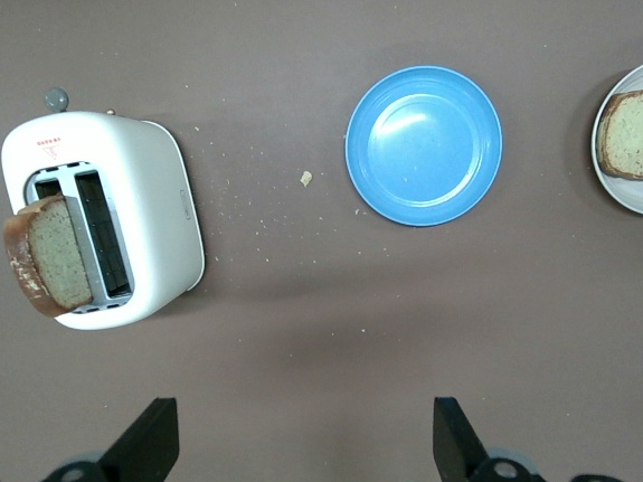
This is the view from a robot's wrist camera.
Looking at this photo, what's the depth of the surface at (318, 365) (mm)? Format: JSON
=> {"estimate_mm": 626}
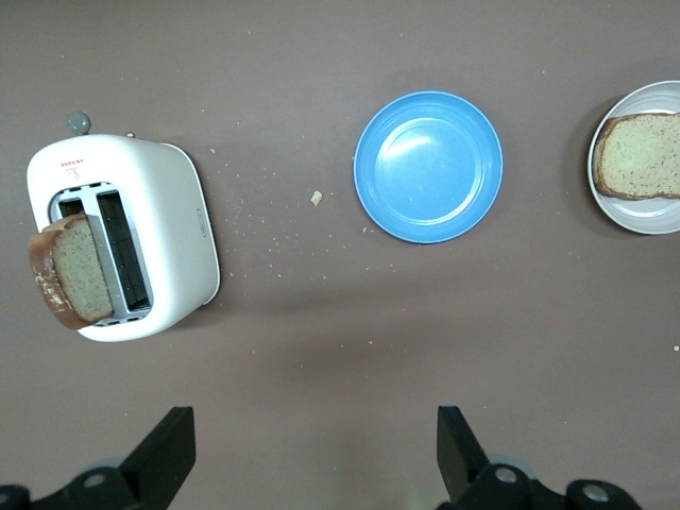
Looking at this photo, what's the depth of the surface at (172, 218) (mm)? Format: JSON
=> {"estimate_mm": 464}
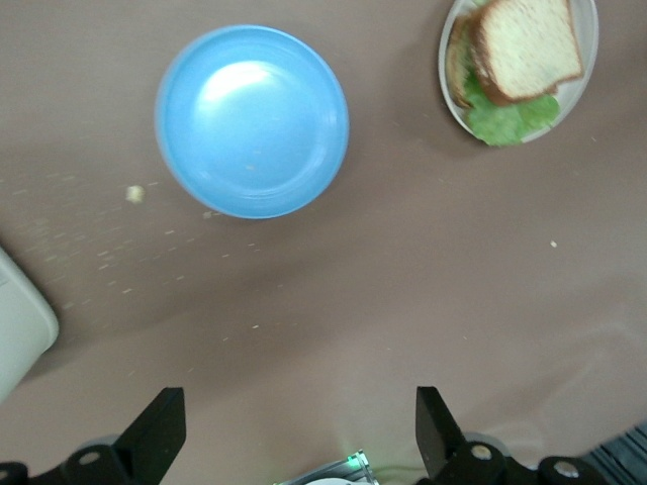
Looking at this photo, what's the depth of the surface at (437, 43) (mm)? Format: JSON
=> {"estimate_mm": 451}
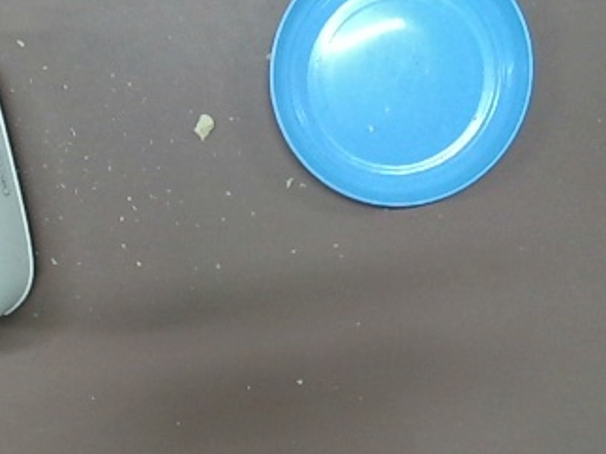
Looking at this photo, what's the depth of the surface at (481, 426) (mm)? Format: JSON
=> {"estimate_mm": 630}
